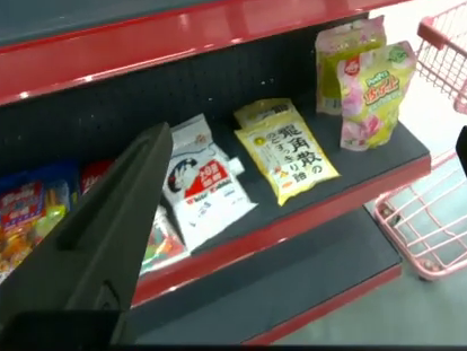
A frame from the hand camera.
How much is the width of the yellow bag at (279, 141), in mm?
131 mm.
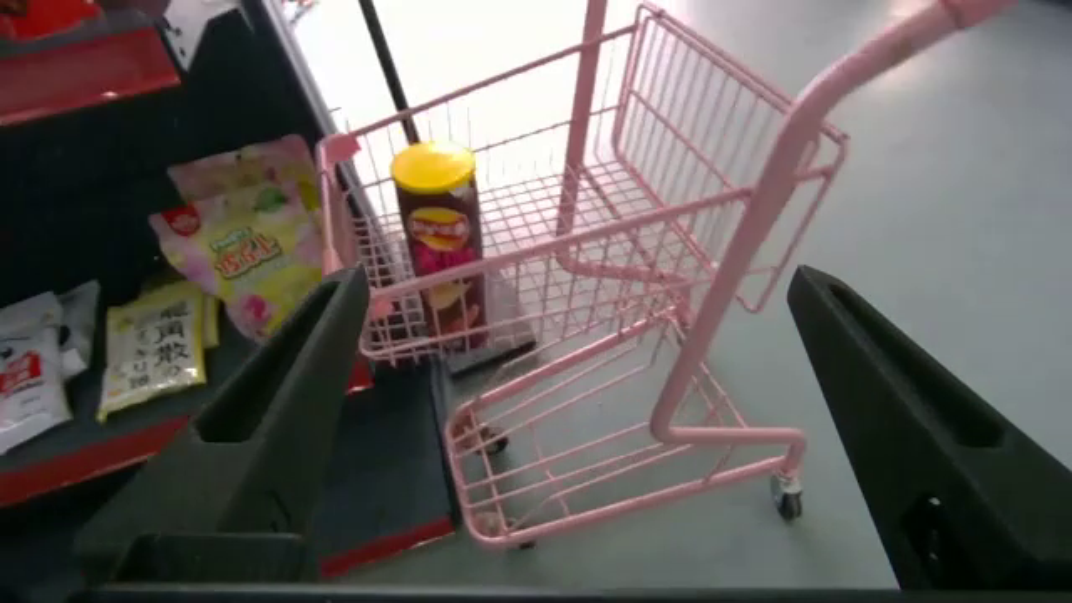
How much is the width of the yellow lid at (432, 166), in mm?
67 mm.
